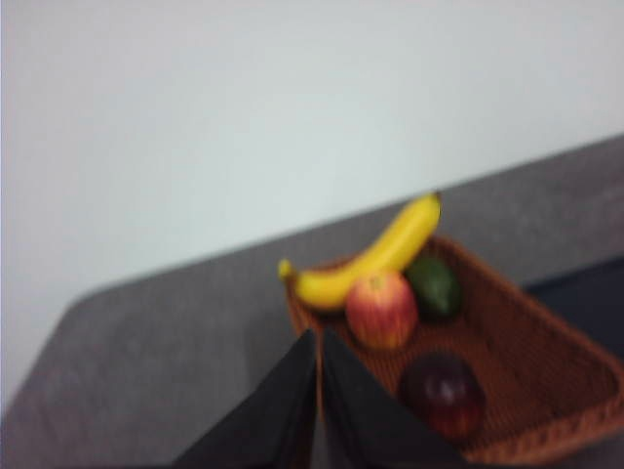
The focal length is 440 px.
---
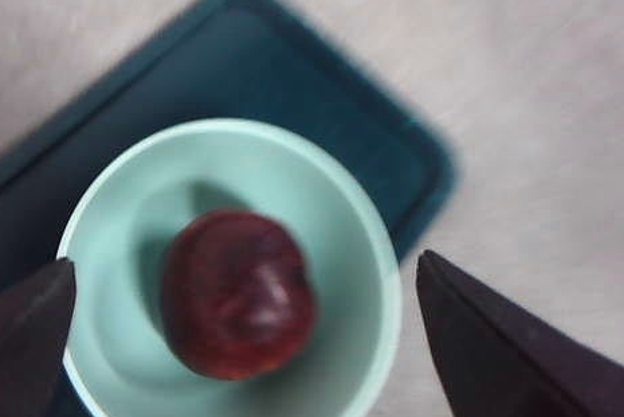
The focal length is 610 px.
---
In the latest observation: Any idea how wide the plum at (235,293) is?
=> Around 5.6 centimetres
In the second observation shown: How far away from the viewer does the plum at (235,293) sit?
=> Around 21.3 centimetres
